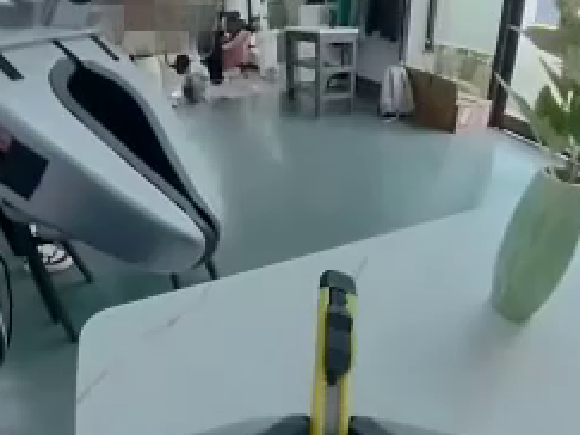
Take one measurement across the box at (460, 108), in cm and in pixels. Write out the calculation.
Physical size ≈ 71.3 cm
Edge pixels: (412, 94), (488, 116)
Size in the image = sqrt((488 - 412)^2 + (116 - 94)^2) = 79 px
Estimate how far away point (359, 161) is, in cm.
243.0
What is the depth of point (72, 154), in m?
0.096
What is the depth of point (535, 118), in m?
0.198
